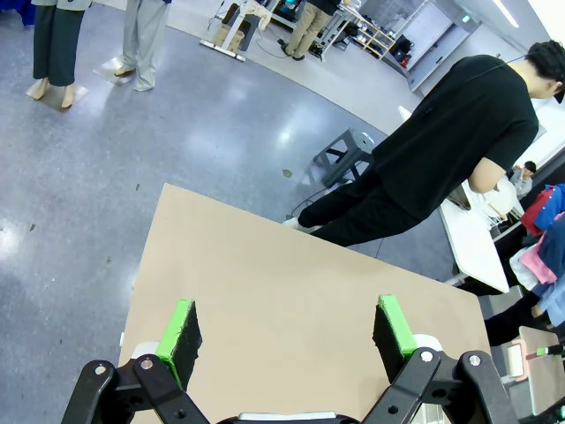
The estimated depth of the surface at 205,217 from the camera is 24.5 inches.
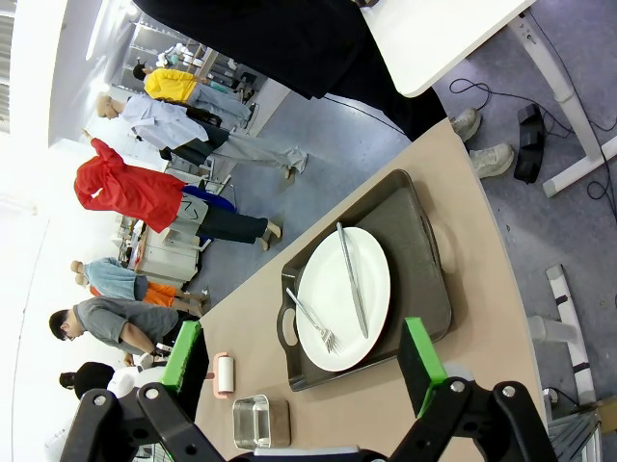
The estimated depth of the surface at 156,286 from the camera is 149.5 inches.
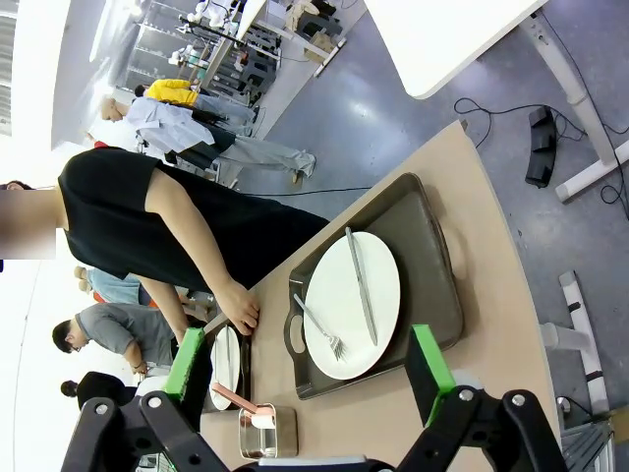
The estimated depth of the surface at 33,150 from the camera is 152.0 inches.
